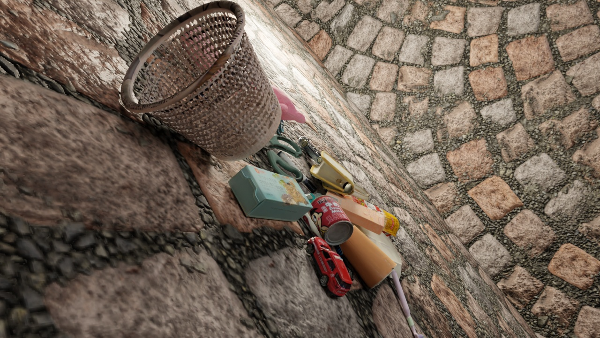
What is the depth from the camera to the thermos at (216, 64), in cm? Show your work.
Edge pixels: (244, 20), (181, 98)
Physical size across the line of sight ≈ 23.4 cm
Apparent size = sqrt((244 - 181)^2 + (98 - 20)^2) = 100 px
Focal length ≈ 430 px
Distance from the camera = focal length * physical size / apparent size = 430 * 23.4 / 100 = 100.6 cm
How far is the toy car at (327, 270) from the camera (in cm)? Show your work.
Edge pixels: (317, 236), (337, 297)
Physical size across the line of sight ≈ 11.7 cm
Apparent size = sqrt((337 - 317)^2 + (297 - 236)^2) = 64 px
Distance from the camera = focal length * physical size / apparent size = 430 * 11.7 / 64 = 78.6 cm
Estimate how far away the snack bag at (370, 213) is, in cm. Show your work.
Edge pixels: (333, 197), (398, 229)
Physical size across the line of sight ≈ 20.5 cm
Apparent size = sqrt((398 - 333)^2 + (229 - 197)^2) = 72 px
Distance from the camera = focal length * physical size / apparent size = 430 * 20.5 / 72 = 122.4 cm
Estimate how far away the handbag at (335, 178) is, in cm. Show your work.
Edge pixels: (320, 155), (368, 199)
Physical size across the line of sight ≈ 17.3 cm
Apparent size = sqrt((368 - 320)^2 + (199 - 155)^2) = 65 px
Distance from the camera = focal length * physical size / apparent size = 430 * 17.3 / 65 = 114.4 cm
